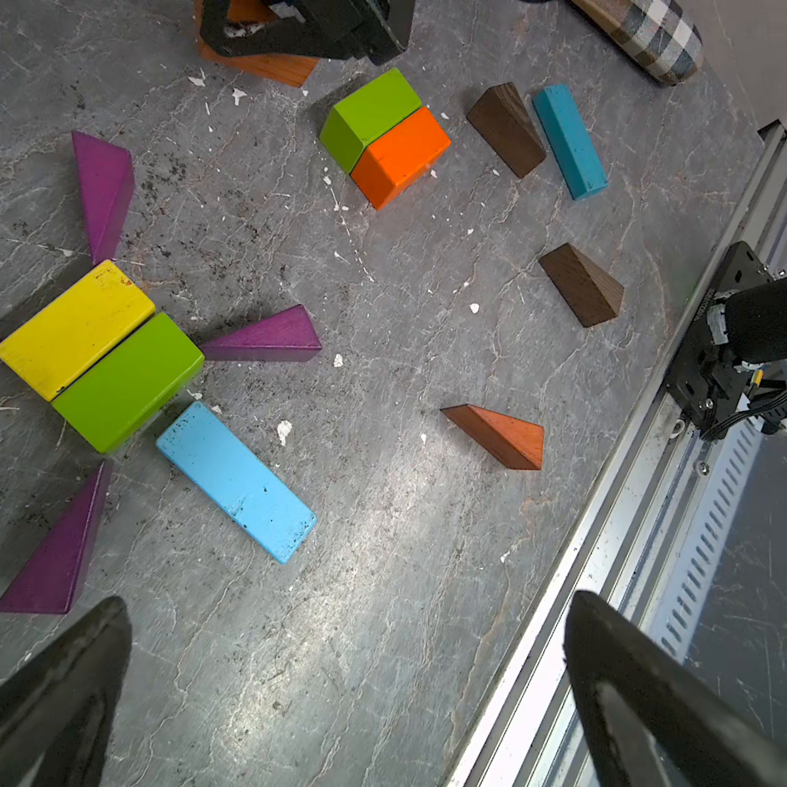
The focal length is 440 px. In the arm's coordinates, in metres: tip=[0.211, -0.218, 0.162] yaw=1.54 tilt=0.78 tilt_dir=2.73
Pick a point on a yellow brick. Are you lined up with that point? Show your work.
Yellow brick: pixel (67, 337)
Spot straight below the gripper: (251, 549)
Offset right in the picture ~ -0.088 m
Offset up in the picture ~ 0.088 m
Picture right, in the arm's axes = (cos(yaw), sin(yaw)) = (cos(1.54), sin(1.54)) = (0.031, 1.000)
Picture up, in the arm's axes = (-sin(yaw), cos(yaw)) = (-1.000, 0.031)
Move = offset right * picture right + offset up * picture up = -0.088 * (0.031, 1.000) + 0.088 * (-1.000, 0.031) = (-0.091, -0.085) m
Goal = tip + move = (0.211, -0.218) + (-0.091, -0.085) = (0.120, -0.303) m
Distance to move = sqrt((-0.091)**2 + (-0.085)**2) = 0.125 m
Lined up (within 0.02 m)? 0.125 >= 0.02, so no
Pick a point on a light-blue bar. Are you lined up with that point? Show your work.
Light-blue bar: pixel (199, 444)
Spot straight below the gripper: (251, 549)
Offset right in the picture ~ -0.029 m
Offset up in the picture ~ 0.048 m
Picture right, in the arm's axes = (cos(yaw), sin(yaw)) = (cos(1.54), sin(1.54)) = (0.031, 1.000)
Picture up, in the arm's axes = (-sin(yaw), cos(yaw)) = (-1.000, 0.031)
Move = offset right * picture right + offset up * picture up = -0.029 * (0.031, 1.000) + 0.048 * (-1.000, 0.031) = (-0.049, -0.028) m
Goal = tip + move = (0.211, -0.218) + (-0.049, -0.028) = (0.162, -0.246) m
Distance to move = sqrt((-0.049)**2 + (-0.028)**2) = 0.056 m
Lined up (within 0.02 m)? 0.056 >= 0.02, so no
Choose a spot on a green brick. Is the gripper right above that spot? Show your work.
Green brick: pixel (133, 381)
Spot straight below the gripper: (251, 549)
Offset right in the picture ~ -0.060 m
Offset up in the picture ~ 0.072 m
Picture right, in the arm's axes = (cos(yaw), sin(yaw)) = (cos(1.54), sin(1.54)) = (0.031, 1.000)
Picture up, in the arm's axes = (-sin(yaw), cos(yaw)) = (-1.000, 0.031)
Move = offset right * picture right + offset up * picture up = -0.060 * (0.031, 1.000) + 0.072 * (-1.000, 0.031) = (-0.074, -0.058) m
Goal = tip + move = (0.211, -0.218) + (-0.074, -0.058) = (0.137, -0.276) m
Distance to move = sqrt((-0.074)**2 + (-0.058)**2) = 0.094 m
Lined up (within 0.02 m)? 0.094 >= 0.02, so no
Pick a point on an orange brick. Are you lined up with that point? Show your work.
Orange brick: pixel (404, 154)
Spot straight below the gripper: (251, 549)
Offset right in the picture ~ 0.079 m
Offset up in the picture ~ 0.220 m
Picture right, in the arm's axes = (cos(yaw), sin(yaw)) = (cos(1.54), sin(1.54)) = (0.031, 1.000)
Picture up, in the arm's axes = (-sin(yaw), cos(yaw)) = (-1.000, 0.031)
Move = offset right * picture right + offset up * picture up = 0.079 * (0.031, 1.000) + 0.220 * (-1.000, 0.031) = (-0.218, 0.086) m
Goal = tip + move = (0.211, -0.218) + (-0.218, 0.086) = (-0.007, -0.132) m
Distance to move = sqrt((-0.218)**2 + 0.086**2) = 0.234 m
Lined up (within 0.02 m)? 0.234 >= 0.02, so no
